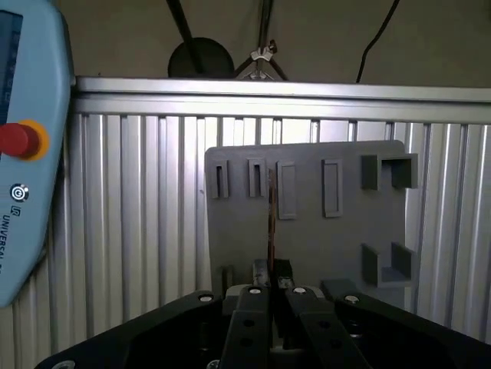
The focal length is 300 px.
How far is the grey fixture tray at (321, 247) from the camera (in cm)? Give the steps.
True size ~ 20.5 cm
Edges: (209, 223), (403, 223)
Size in the image = 403 - 209 = 194 px
Depth = focal length * true size / size in the image = 300 * 20.5 / 194 = 31.7 cm
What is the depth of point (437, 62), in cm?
118.6
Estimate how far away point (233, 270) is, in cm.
31.7
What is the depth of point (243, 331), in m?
0.088
